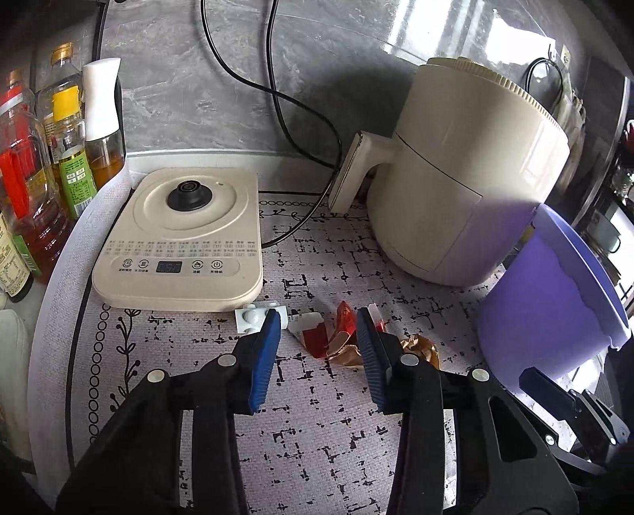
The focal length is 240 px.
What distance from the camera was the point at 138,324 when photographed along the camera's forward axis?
167 mm

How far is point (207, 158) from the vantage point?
310 mm

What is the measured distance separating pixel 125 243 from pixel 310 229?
8.74 inches

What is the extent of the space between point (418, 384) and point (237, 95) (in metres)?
0.355

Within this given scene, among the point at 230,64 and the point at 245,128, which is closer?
the point at 230,64

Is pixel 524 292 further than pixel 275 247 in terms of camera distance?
No

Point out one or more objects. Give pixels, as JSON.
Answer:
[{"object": "wall", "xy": [456, 36]}]

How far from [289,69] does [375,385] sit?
351 mm

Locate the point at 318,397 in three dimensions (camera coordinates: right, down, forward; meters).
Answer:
(0.002, 0.112, 0.168)

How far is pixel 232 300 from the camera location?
0.182m

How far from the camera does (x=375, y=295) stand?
0.844 feet

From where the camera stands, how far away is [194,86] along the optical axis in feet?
0.784

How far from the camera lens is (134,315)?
0.171m

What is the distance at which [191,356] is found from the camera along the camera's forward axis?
16.6cm

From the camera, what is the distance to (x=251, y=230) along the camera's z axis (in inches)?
9.59

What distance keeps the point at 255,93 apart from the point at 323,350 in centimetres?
32.1

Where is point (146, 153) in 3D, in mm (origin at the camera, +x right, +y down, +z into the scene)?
(-256, -152, 280)

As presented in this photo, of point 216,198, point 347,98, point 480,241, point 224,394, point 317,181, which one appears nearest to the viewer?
point 224,394
